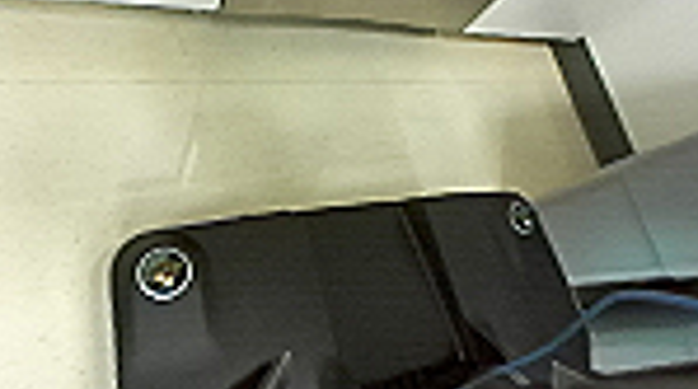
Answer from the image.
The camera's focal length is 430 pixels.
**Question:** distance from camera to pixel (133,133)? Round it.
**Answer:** 0.77 metres

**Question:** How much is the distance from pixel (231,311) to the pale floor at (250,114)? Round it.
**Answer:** 0.51 metres

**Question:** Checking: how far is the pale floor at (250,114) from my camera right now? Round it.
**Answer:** 0.88 metres

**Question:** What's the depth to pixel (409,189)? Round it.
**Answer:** 1.00 metres

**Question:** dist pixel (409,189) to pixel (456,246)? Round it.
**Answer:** 0.39 metres

